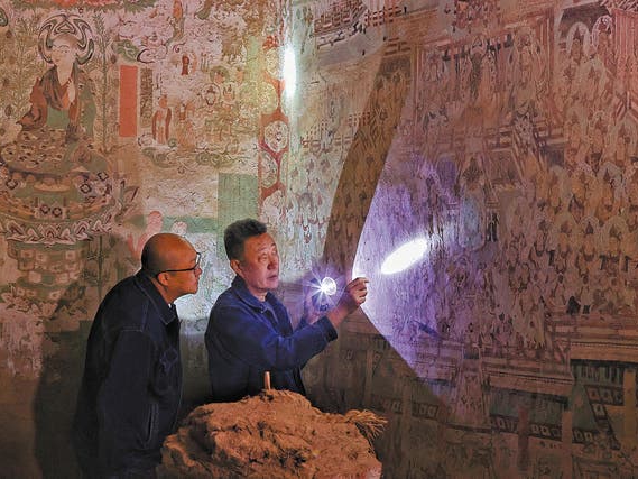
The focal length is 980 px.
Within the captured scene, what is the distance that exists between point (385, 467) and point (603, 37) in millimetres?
2466

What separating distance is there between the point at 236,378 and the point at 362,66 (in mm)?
1908

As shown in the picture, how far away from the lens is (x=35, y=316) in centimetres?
551

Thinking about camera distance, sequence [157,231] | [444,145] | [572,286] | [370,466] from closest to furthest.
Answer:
[370,466], [572,286], [444,145], [157,231]

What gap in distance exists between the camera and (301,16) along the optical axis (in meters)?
6.11

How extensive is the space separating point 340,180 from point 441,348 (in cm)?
131

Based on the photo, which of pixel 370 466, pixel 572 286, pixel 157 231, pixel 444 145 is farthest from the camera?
pixel 157 231

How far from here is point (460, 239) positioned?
4770 mm

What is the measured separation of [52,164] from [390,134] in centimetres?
195

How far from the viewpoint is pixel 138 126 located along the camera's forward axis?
5858mm

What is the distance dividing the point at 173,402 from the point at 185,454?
3.73 feet

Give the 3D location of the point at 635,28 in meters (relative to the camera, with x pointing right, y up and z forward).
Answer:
(1.27, 0.85, 3.94)

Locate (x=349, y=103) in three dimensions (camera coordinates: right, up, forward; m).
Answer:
(0.17, 0.78, 5.65)

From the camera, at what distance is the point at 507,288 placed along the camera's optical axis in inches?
176

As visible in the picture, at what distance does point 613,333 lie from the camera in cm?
394

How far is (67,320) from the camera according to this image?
5.59 meters

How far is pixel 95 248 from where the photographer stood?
5678mm

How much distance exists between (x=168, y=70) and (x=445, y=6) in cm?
187

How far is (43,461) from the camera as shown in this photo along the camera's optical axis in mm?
5471

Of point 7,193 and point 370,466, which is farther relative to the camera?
point 7,193

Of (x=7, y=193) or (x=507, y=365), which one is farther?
(x=7, y=193)

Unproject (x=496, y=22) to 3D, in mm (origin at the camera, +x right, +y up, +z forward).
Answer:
(834, 1019, 4616)

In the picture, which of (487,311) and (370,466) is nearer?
(370,466)
